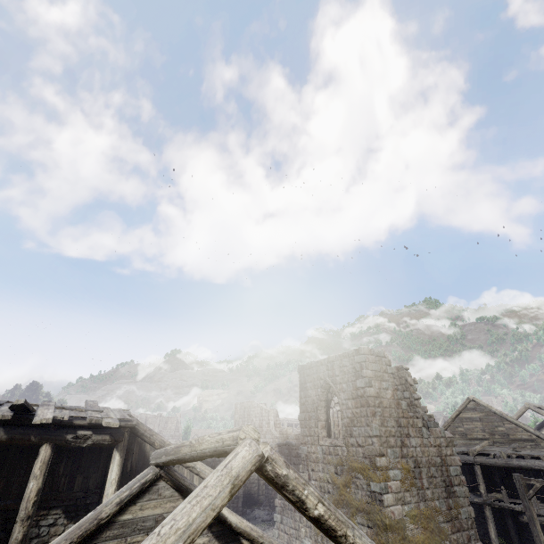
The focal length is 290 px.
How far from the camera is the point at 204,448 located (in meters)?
5.61

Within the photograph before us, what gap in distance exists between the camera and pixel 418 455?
13.7 m

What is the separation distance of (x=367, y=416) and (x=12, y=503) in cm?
1410

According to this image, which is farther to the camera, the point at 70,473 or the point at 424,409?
the point at 424,409

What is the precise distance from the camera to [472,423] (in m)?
22.3

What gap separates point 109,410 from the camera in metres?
12.0

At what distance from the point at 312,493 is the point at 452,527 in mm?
13613

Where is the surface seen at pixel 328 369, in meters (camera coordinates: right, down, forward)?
(3.36, 5.92, 16.74)

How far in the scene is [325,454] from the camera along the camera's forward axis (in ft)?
50.0

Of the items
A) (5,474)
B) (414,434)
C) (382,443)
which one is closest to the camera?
(5,474)

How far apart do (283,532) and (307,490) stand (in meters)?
19.1

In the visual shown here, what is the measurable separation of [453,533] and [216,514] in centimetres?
1541

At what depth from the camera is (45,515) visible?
34.1ft

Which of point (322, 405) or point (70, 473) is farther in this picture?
point (322, 405)

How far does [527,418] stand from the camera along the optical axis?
64596 mm

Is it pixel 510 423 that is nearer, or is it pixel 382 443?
pixel 382 443

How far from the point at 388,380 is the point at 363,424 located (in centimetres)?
265

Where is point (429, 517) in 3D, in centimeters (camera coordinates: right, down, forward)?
(695, 1095, 1250)

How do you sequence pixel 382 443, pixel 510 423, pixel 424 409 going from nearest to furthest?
pixel 382 443, pixel 424 409, pixel 510 423

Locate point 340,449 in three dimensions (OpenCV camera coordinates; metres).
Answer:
(3.49, 9.19, 14.46)

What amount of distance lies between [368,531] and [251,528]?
698cm

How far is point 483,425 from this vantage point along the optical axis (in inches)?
851

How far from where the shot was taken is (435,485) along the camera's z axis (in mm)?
13470
